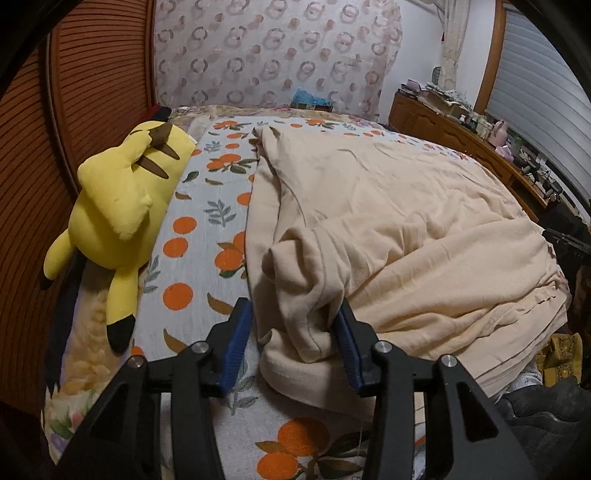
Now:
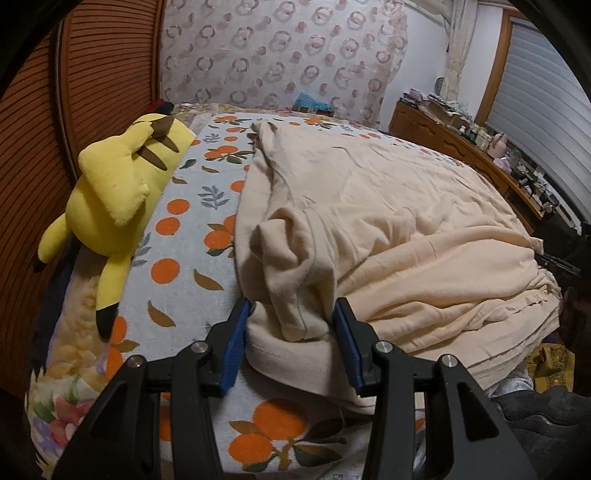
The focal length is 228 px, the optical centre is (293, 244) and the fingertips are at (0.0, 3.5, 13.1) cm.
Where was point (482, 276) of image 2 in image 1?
[493, 278]
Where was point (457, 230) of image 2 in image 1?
[467, 231]
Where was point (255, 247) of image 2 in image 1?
[268, 270]
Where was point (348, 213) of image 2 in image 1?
[359, 224]
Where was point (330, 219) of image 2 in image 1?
[341, 234]
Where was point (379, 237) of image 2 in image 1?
[392, 247]
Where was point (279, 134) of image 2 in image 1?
[282, 140]
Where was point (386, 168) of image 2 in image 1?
[392, 169]
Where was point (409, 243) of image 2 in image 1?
[422, 249]
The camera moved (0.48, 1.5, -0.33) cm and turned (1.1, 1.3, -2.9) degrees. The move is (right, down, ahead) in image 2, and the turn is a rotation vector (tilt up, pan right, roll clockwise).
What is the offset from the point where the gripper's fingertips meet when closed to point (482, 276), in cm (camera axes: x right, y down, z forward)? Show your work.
Match in image 1: (493, 278)
Lens distortion: too large to triangulate
Depth ≈ 14.6 cm
Right of the camera ≈ 16.4 cm
Down from the camera ≈ 2.8 cm
From the fingertips = (right, down, depth) − fingertips = (16.4, 2.8, 14.6) − (0.0, 3.5, 13.1) = (16.4, -0.7, 1.5) cm
Is that point where the fingertips would close? no
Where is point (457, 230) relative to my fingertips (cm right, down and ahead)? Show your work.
Match in image 1: (467, 231)
Lens distortion: too large to triangulate
Depth ≈ 18.9 cm
Right of the camera ≈ 16.8 cm
Down from the camera ≈ -1.5 cm
From the fingertips = (right, down, depth) − fingertips = (16.8, -1.5, 18.9) − (0.0, 3.5, 13.1) = (16.8, -5.0, 5.8) cm
Is that point where the fingertips would close? no
